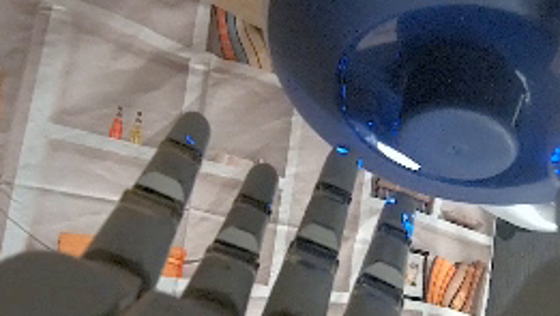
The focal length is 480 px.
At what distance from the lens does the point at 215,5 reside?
778mm

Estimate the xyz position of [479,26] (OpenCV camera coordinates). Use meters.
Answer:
(0.054, -0.032, 0.125)

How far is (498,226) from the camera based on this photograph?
1.018 metres

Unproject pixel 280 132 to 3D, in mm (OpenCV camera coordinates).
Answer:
(6, -36, 788)

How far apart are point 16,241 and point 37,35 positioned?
23.1cm

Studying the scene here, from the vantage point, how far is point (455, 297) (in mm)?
950

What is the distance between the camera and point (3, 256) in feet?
1.976

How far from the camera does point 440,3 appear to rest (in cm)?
12.5

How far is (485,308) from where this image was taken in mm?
971

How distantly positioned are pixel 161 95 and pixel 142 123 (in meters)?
0.047

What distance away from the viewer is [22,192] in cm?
62.1

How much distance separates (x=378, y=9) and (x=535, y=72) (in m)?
0.046

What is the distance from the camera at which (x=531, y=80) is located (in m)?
0.127

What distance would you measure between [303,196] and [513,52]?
673 mm
